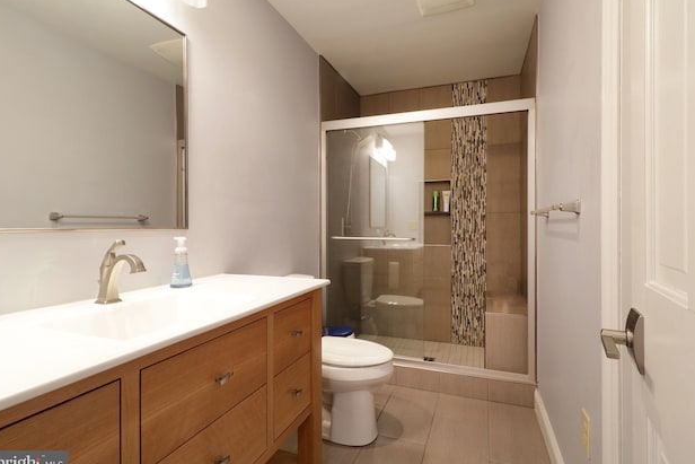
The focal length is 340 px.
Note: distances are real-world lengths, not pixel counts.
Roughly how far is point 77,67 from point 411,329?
7.67ft

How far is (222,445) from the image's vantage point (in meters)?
0.91

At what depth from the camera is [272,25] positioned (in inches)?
82.5

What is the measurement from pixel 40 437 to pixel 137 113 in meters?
1.12

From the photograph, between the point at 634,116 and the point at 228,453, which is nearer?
the point at 634,116

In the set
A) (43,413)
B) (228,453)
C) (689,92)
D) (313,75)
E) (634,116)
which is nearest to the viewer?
(689,92)

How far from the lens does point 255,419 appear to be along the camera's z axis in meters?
1.04

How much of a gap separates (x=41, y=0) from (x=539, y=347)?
8.76 ft

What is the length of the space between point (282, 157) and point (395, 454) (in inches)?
69.9

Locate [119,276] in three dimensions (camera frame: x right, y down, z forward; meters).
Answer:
(-0.73, 0.14, 1.11)

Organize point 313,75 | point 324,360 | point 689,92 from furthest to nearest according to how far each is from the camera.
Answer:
1. point 313,75
2. point 324,360
3. point 689,92

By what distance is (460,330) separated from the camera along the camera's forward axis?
3110 millimetres

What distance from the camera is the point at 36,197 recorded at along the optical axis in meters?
1.01

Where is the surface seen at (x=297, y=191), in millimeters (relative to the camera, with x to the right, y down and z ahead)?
(-345, -279, 2376)

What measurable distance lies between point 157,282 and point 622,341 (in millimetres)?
1456

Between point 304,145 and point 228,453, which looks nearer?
point 228,453

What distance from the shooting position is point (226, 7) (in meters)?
1.72

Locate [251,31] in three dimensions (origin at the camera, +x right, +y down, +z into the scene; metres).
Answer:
(-0.53, -1.10, 1.90)

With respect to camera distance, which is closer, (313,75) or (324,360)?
(324,360)

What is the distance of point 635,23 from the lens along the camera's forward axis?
0.68 meters

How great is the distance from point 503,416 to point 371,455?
2.93ft

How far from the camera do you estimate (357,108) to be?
340cm

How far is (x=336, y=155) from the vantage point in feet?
8.90
